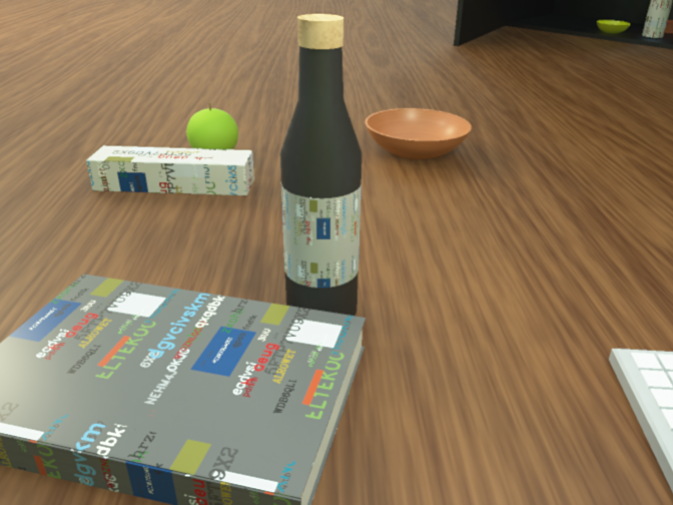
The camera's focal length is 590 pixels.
Q1. How far away from the viewer does the bowl at (417, 129) sit?
A1. 87.4 centimetres

Q2. Between the bottle at (320, 177) and the box at (171, 170), how far is it?
A2. 33.2 centimetres

Q3. The bottle at (320, 177) and the box at (171, 170): which of them is farther from the lens?
A3. the box

Q4. Give the depth of pixel (223, 436) relative to the camera.
A4. 33.8 centimetres

Q5. So how far away from us is the book at (158, 395) in this picture?
A5. 36.7 centimetres

Q6. How far back from the lens is pixel (195, 360)?
A6. 39.6 centimetres

Q7. distance camera pixel (601, 18)
A7. 191.6 centimetres

